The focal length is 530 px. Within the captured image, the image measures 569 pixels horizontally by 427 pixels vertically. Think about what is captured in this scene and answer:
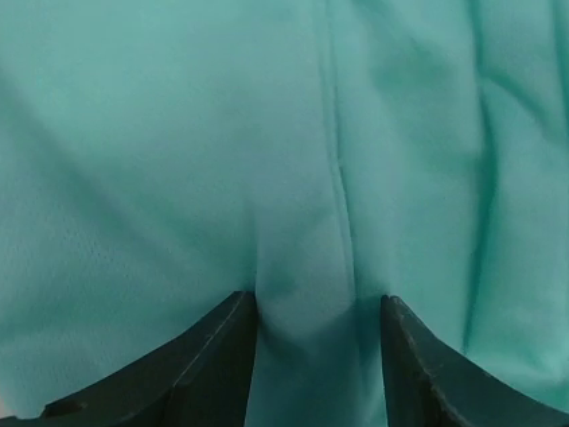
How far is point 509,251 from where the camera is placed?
0.154 meters

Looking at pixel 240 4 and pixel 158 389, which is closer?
pixel 158 389

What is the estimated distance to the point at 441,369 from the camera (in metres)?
0.088

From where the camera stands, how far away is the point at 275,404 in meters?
0.155

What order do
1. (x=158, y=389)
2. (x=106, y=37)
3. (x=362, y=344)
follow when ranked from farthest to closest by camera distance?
(x=362, y=344)
(x=106, y=37)
(x=158, y=389)

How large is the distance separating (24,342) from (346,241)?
0.088 meters

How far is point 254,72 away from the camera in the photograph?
0.452 feet

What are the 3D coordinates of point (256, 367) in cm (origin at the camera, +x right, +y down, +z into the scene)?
(-0.8, 4.4, 15.3)

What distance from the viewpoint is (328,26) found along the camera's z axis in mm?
138

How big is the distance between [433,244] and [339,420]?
6.0 cm

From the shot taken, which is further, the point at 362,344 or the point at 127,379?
the point at 362,344

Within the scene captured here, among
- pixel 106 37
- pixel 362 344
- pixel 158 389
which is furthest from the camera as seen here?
pixel 362 344

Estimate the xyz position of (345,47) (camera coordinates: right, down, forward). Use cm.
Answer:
(1.6, -4.4, 14.0)

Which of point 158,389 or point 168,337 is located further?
point 168,337

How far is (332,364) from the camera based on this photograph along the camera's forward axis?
0.501ft

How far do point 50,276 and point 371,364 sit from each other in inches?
3.61

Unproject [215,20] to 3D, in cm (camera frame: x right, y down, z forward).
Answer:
(-1.7, -4.8, 13.5)

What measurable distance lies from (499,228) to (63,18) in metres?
0.130

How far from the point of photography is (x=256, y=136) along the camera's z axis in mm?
141

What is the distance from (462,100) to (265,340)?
89 mm

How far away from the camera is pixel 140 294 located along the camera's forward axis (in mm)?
143

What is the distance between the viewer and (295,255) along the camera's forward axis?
5.69 inches

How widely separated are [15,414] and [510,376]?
0.472ft
